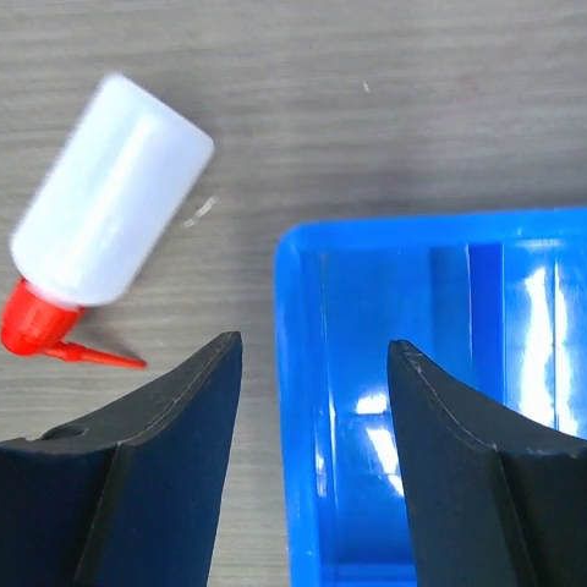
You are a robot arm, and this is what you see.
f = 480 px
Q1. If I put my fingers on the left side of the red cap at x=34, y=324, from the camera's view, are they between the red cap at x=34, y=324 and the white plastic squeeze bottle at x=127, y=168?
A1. no

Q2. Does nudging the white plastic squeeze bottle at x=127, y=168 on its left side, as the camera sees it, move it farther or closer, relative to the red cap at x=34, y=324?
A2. farther

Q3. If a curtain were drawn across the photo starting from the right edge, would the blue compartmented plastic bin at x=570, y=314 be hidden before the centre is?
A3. yes

